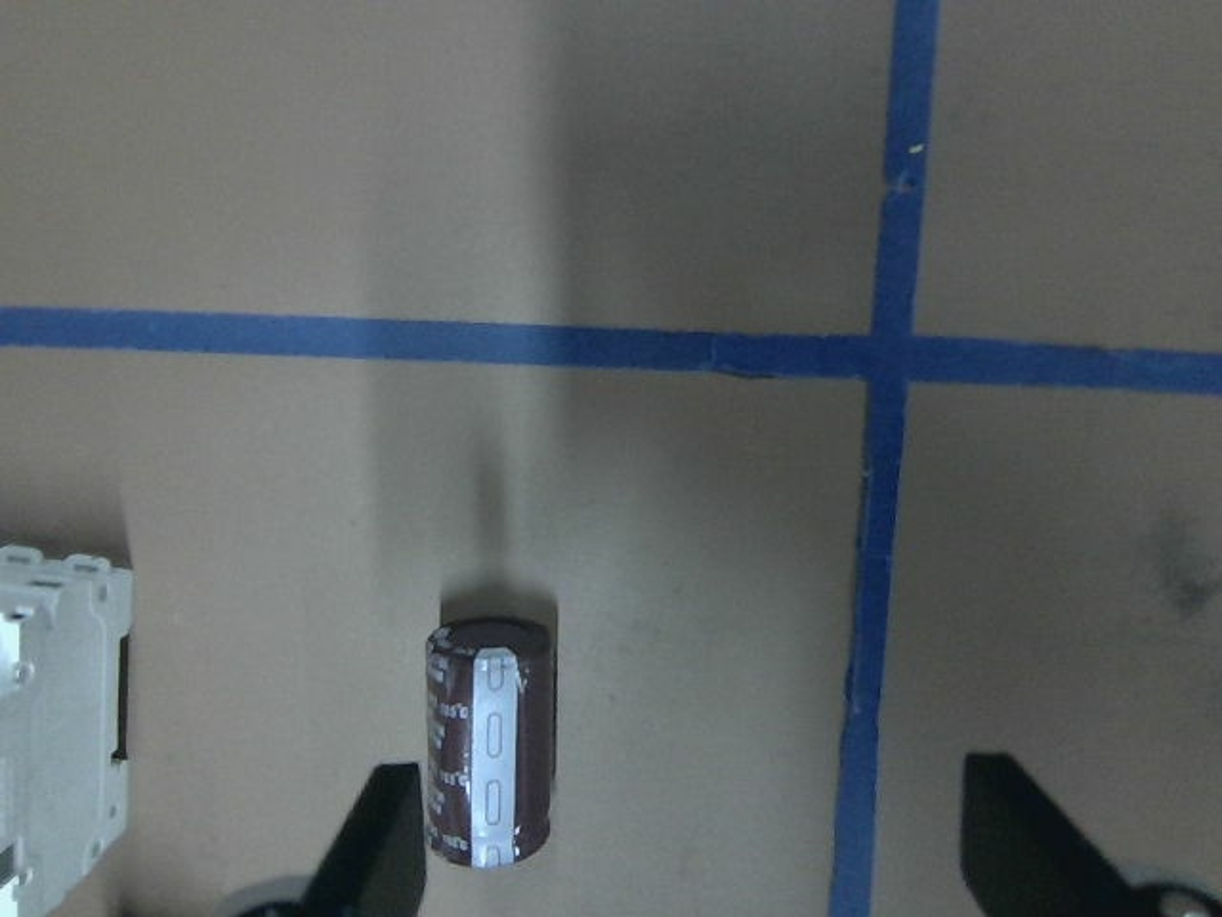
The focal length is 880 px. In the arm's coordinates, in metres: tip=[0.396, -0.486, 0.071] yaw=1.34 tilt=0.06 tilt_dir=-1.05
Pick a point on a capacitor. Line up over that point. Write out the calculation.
Capacitor: at (489, 663)
Where the gripper would land: (676, 648)
Offset right in the picture ≈ -0.043 m
Offset up in the picture ≈ 0.005 m
Picture right, in the arm's axes = (cos(yaw), sin(yaw)) = (cos(1.34), sin(1.34)) = (0.229, 0.973)
Picture up, in the arm's axes = (-sin(yaw), cos(yaw)) = (-0.973, 0.229)
Move = offset right · picture right + offset up · picture up = -0.043 · (0.229, 0.973) + 0.005 · (-0.973, 0.229) = (-0.015, -0.041) m
Goal = tip + move = (0.396, -0.486) + (-0.015, -0.041) = (0.381, -0.527) m
Length of the move = √((-0.015)² + (-0.041)²) = 0.044 m
Lined up to begin with (within 0.02 m)? 0.044 ≥ 0.02, so no
